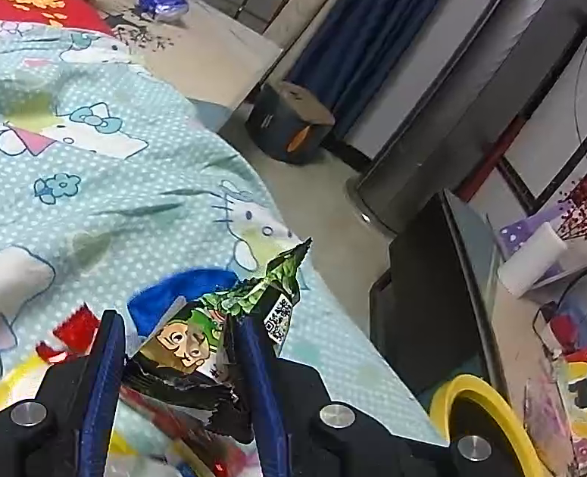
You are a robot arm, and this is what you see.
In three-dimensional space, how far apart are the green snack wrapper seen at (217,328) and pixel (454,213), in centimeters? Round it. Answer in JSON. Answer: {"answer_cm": 128}
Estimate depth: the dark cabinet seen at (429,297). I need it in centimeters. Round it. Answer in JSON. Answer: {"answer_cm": 120}
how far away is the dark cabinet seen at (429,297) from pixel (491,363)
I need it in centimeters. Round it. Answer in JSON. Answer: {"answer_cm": 36}
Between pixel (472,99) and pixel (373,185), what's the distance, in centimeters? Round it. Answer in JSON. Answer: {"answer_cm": 58}
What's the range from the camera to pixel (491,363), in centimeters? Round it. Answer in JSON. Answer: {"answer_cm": 85}
